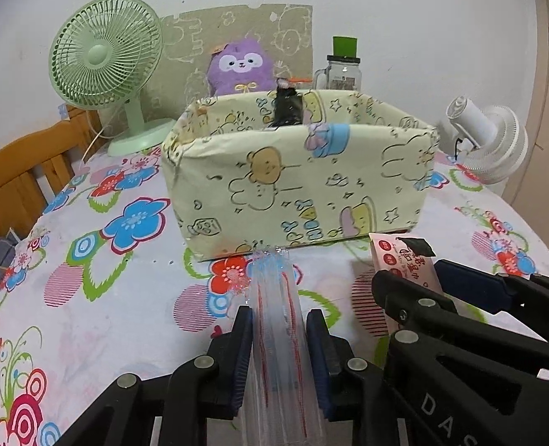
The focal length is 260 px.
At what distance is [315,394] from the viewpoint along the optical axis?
81mm

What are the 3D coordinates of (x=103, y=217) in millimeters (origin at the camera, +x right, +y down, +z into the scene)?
(-205, -12, 259)

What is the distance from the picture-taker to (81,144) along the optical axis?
0.499 metres

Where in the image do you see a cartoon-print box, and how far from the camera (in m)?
(300,183), 0.159 m

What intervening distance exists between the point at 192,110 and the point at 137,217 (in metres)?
0.126

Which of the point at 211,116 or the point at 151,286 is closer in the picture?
the point at 151,286

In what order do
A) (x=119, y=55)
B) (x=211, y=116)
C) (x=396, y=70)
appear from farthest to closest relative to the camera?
(x=396, y=70) → (x=119, y=55) → (x=211, y=116)

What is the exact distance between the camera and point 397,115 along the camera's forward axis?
198mm

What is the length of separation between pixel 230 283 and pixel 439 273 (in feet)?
0.461

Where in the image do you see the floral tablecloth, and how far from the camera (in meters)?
(109, 291), 0.175 meters

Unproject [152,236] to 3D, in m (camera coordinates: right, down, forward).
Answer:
(-0.116, 0.011, 0.225)

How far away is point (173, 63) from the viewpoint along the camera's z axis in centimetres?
48.9

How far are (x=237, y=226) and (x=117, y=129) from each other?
58.8cm

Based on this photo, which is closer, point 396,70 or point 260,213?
point 260,213

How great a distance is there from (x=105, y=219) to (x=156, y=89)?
42.7cm

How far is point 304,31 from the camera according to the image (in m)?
0.497

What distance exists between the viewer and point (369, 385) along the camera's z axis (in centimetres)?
5.7

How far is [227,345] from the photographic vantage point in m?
0.083

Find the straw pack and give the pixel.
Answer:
[279,332]

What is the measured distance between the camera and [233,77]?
0.449 metres
